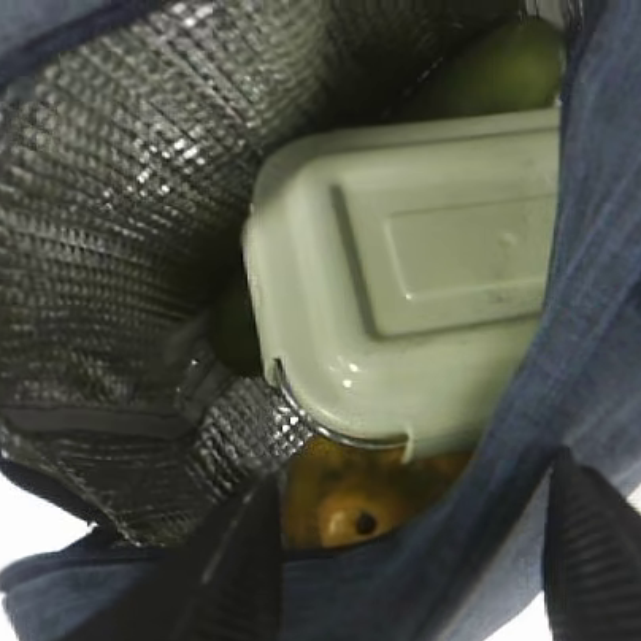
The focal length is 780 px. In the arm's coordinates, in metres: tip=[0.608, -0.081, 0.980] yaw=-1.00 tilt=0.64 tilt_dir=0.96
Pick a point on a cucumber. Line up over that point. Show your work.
Cucumber: pixel (495, 72)
Going straight down, the gripper lands at: (536, 491)
Error right in the image ≈ -0.003 m
Error up in the image ≈ 0.142 m
Image right, in the arm's axes = (cos(yaw), sin(yaw)) = (cos(-1.00), sin(-1.00)) = (0.540, -0.841)
Image up, in the arm's axes = (-sin(yaw), cos(yaw)) = (0.841, 0.540)
Move = error right · image right + error up · image up = -0.003 · (0.540, -0.841) + 0.142 · (0.841, 0.540) = (0.118, 0.079) m
Target = tip + move = (0.608, -0.081) + (0.118, 0.079) = (0.726, -0.002) m
Length of the move = √(0.118² + 0.079²) = 0.142 m
Lined up already (within 0.02 m)? 0.142 ≥ 0.02, so no
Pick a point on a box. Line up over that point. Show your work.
Box: pixel (416, 278)
Going straight down, the gripper lands at: (536, 491)
Error right in the image ≈ -0.020 m
Error up in the image ≈ 0.061 m
Image right, in the arm's axes = (cos(yaw), sin(yaw)) = (cos(-1.00), sin(-1.00)) = (0.540, -0.841)
Image up, in the arm's axes = (-sin(yaw), cos(yaw)) = (0.841, 0.540)
Move = error right · image right + error up · image up = -0.020 · (0.540, -0.841) + 0.061 · (0.841, 0.540) = (0.041, 0.050) m
Target = tip + move = (0.608, -0.081) + (0.041, 0.050) = (0.649, -0.031) m
Length of the move = √(0.041² + 0.050²) = 0.065 m
Lined up already (within 0.02 m)? 0.065 ≥ 0.02, so no
